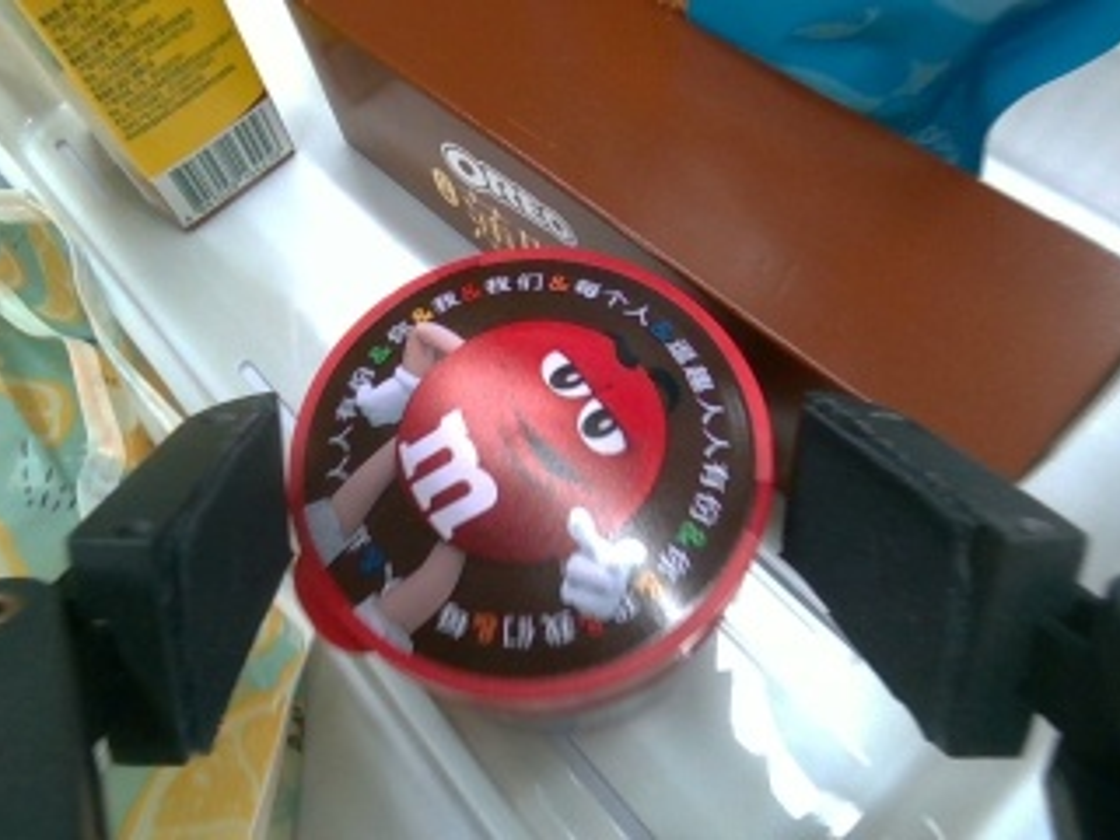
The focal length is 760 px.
To reach the red-lidded candy tub located at (526, 463), does the brown biscuit box located at (806, 194) need to go left or right, judging by the image?
a) left b) right
a
Quick check: is the red-lidded candy tub located at (526, 463) less than 9 centimetres wide?
a) No b) Yes
b
Relative to the red-lidded candy tub located at (526, 463), is the brown biscuit box located at (806, 194) farther from or closer to the camera?
a) farther b) closer
a
Image-space vertical direction needed to move the brown biscuit box located at (806, 194) onto the red-lidded candy tub located at (526, 463): up or down?
a) up b) down
b
